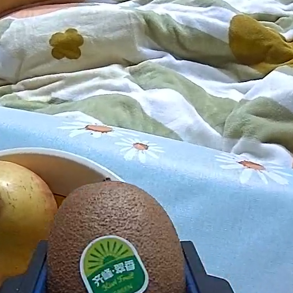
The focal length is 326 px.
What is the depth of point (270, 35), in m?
0.487
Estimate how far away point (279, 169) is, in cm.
23.3
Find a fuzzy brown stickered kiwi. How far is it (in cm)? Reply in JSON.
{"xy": [116, 276], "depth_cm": 9.1}
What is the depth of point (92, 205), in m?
0.108
